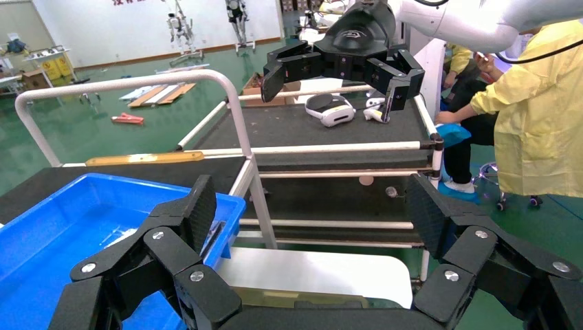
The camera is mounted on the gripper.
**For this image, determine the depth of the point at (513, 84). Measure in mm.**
1434 millimetres

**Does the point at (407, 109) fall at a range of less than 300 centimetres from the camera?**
yes

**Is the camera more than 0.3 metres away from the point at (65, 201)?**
yes

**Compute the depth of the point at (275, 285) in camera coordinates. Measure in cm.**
72.6 centimetres

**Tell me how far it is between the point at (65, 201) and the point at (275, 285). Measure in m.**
0.479 metres

